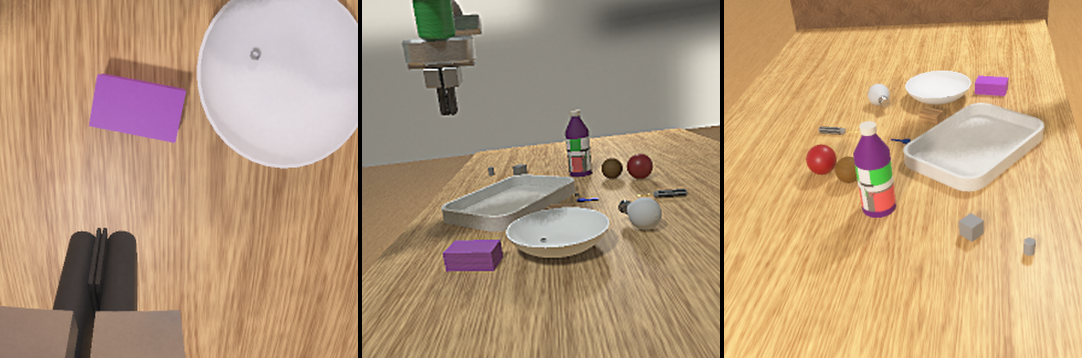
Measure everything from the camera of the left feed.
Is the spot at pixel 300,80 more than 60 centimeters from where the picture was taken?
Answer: no
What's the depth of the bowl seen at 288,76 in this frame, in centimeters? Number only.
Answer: 34.4
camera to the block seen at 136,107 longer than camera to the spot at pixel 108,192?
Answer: no
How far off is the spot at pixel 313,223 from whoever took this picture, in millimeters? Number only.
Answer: 400
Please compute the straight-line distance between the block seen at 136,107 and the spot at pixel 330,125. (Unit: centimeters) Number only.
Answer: 19.6
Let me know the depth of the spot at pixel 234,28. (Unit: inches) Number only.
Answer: 12.5
